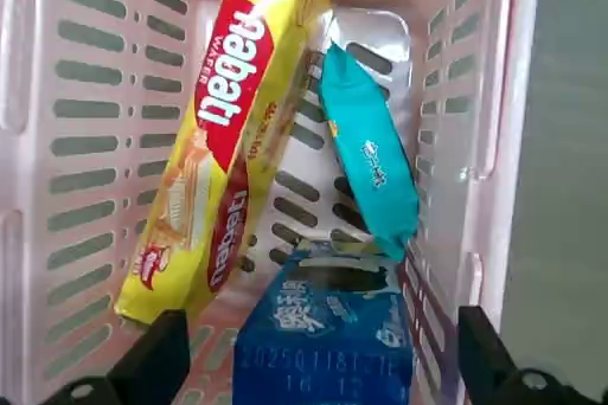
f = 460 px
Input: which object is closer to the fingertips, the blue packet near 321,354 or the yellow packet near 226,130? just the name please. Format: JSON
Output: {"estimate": "blue packet"}
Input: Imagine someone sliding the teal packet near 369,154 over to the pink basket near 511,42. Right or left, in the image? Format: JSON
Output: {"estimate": "right"}
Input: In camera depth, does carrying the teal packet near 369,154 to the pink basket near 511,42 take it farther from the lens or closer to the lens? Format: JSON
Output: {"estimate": "closer"}
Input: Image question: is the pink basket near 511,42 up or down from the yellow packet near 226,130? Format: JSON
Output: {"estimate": "up"}
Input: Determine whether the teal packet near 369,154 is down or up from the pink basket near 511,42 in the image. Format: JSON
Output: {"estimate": "down"}
